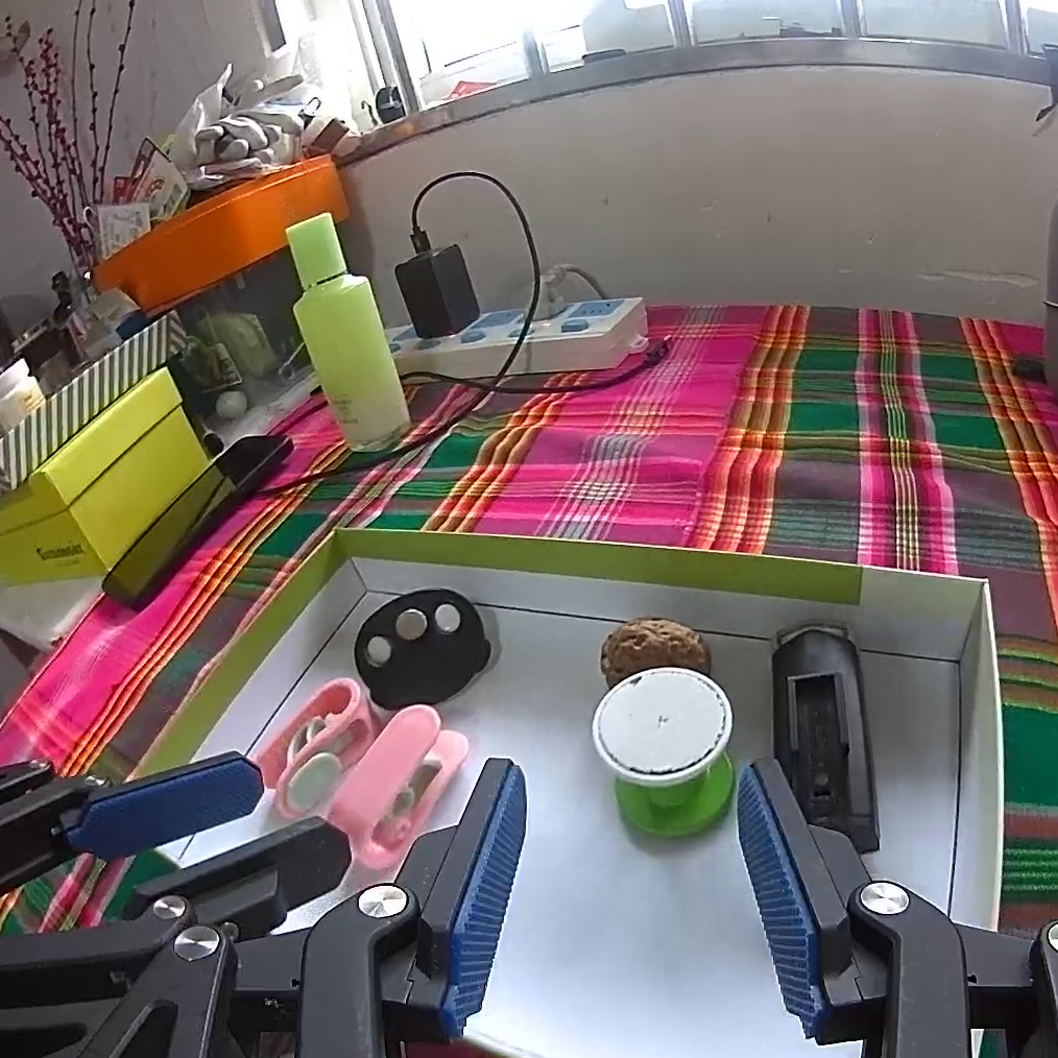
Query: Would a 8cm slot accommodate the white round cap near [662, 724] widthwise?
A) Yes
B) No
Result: A) Yes
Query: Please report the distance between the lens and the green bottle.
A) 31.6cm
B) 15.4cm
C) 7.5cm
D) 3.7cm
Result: A) 31.6cm
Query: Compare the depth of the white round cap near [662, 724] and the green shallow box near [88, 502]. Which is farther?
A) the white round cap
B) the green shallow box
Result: B) the green shallow box
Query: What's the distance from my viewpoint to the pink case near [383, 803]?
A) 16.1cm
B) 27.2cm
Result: A) 16.1cm
